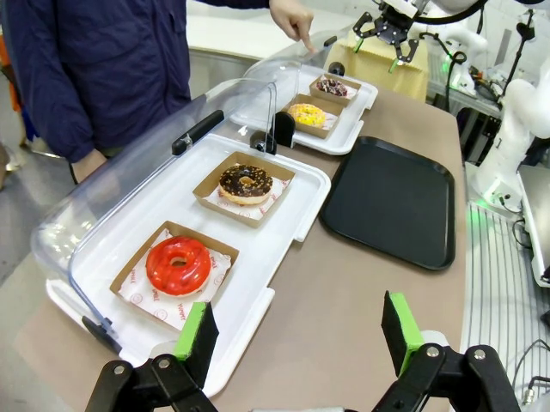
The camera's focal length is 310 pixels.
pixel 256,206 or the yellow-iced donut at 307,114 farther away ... yellow-iced donut at 307,114
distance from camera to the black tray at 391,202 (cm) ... 59.3
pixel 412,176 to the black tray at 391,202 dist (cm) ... 12.4
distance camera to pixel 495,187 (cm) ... 82.5
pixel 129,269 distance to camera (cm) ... 41.4
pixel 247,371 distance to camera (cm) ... 35.7
